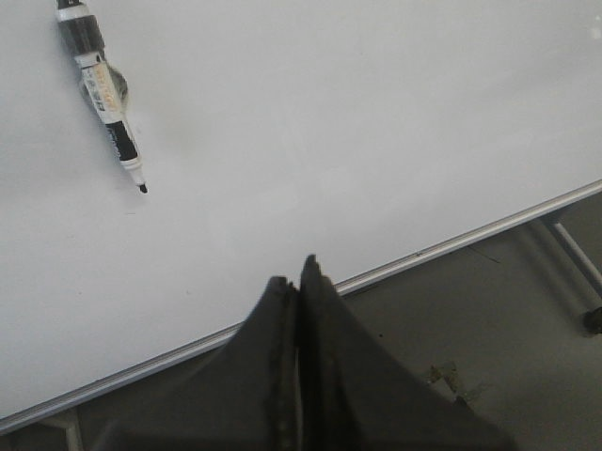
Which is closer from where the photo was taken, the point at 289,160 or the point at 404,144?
the point at 289,160

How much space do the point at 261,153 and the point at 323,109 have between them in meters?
0.064

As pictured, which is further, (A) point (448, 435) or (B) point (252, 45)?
(B) point (252, 45)

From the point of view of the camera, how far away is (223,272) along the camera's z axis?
0.434 metres

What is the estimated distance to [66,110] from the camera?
1.068 feet

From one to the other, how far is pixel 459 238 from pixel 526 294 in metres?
0.825

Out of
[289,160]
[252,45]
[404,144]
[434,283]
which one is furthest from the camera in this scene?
[434,283]

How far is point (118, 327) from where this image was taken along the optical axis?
42.0cm

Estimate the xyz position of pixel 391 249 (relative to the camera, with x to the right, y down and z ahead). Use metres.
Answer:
(0.097, 0.048, 0.497)

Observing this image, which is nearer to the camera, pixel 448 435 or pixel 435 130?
pixel 448 435

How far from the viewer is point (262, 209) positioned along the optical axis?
16.42 inches

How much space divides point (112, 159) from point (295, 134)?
0.483 ft

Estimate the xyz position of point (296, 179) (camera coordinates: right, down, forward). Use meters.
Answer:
(-0.005, -0.022, 0.415)

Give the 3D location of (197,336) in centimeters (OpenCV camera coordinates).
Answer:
(-10.4, 13.1, 45.9)

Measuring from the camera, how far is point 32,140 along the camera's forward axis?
32.6cm

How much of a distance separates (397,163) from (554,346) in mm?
963

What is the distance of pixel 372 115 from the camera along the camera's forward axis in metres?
0.412

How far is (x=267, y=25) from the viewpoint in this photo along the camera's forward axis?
346 mm

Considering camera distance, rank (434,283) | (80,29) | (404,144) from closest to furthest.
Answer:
(80,29) → (404,144) → (434,283)

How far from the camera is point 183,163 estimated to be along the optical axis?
0.372 m

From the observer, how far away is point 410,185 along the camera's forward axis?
0.465 m
